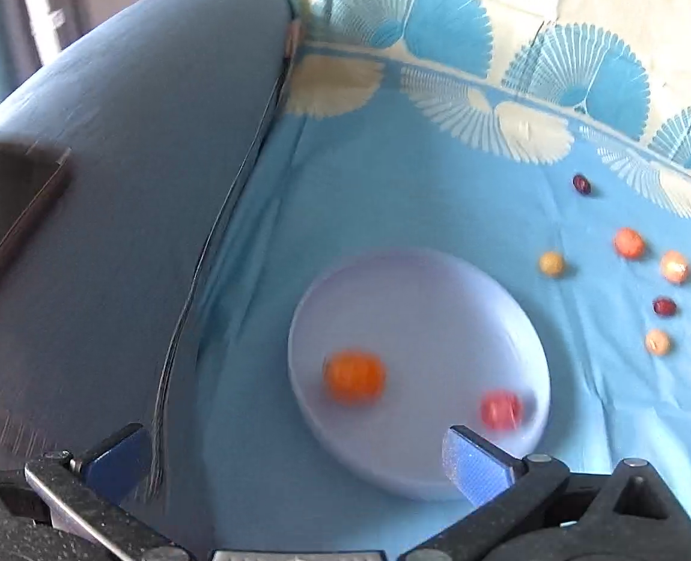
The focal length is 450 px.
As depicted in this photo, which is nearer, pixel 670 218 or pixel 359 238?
pixel 359 238

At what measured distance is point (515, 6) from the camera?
518mm

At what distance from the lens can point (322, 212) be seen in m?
0.425

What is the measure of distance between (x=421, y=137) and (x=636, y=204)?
12.72 inches

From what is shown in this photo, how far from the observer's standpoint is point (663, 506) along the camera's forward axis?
0.068 metres

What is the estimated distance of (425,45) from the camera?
567 millimetres

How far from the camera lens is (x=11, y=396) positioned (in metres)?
0.138

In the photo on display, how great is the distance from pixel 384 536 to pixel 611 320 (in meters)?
0.310

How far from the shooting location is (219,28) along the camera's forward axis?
0.378m

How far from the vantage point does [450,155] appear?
518mm

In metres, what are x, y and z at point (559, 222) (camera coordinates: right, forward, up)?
(0.247, 0.474, 0.070)

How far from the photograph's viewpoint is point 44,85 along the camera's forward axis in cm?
24.2

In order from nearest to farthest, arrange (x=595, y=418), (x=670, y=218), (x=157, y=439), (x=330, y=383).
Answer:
(x=157, y=439)
(x=330, y=383)
(x=595, y=418)
(x=670, y=218)

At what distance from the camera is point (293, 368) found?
286 mm

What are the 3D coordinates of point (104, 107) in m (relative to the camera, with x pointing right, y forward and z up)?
(-0.148, 0.238, 0.113)

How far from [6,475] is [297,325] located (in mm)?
240

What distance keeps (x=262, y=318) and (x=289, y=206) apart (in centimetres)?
13.6

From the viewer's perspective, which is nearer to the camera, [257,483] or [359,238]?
[257,483]

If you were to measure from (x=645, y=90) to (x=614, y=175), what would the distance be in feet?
0.597

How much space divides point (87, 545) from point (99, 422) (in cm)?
14.6

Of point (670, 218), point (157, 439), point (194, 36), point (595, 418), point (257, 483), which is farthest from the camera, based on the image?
point (670, 218)

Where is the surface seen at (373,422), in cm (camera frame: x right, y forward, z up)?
(2.0, 28.9, -9.4)

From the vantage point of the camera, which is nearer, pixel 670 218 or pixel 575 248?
pixel 575 248
